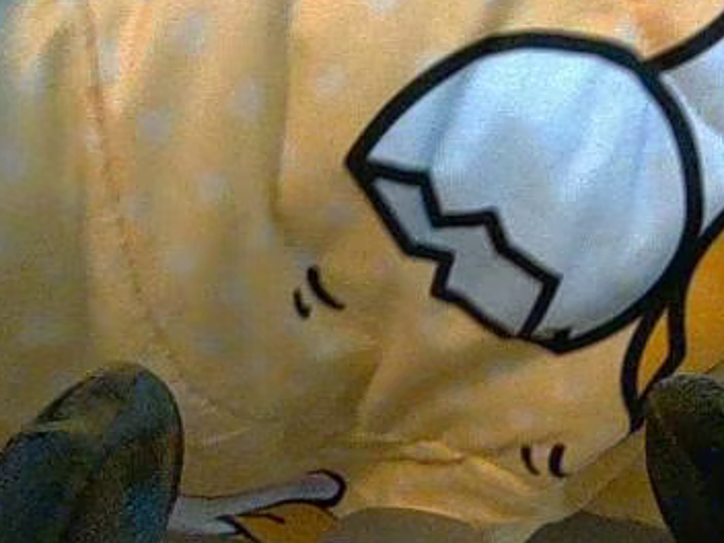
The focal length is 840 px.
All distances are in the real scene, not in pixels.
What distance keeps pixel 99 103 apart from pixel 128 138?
0.012m

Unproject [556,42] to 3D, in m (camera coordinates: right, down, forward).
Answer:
(0.050, -0.059, 0.222)

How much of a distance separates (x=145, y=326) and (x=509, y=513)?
159 millimetres

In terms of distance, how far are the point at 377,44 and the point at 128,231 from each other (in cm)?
9.1

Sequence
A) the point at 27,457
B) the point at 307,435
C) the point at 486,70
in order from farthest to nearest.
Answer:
the point at 307,435 → the point at 486,70 → the point at 27,457

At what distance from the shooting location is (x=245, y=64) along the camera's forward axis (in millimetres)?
230

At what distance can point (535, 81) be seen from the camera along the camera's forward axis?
223 mm

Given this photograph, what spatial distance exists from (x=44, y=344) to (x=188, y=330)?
5.2 cm

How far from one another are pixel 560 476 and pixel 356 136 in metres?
0.147

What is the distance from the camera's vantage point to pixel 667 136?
0.221m

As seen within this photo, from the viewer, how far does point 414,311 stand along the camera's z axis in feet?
0.831

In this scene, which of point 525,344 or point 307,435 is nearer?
point 525,344

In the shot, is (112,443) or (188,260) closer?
(112,443)

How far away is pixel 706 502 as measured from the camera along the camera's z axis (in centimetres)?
8.9

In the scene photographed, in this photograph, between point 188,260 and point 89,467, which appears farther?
point 188,260

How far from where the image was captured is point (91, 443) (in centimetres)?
7.5

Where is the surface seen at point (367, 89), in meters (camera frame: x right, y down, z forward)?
(0.001, -0.049, 0.228)

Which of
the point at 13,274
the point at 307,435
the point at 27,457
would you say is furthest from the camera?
the point at 307,435

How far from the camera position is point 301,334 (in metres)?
0.269

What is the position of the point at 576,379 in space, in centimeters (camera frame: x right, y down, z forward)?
(6.7, 3.4, 25.8)

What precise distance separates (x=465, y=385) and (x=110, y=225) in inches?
4.85

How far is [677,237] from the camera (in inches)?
8.96

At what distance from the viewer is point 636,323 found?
0.242 m
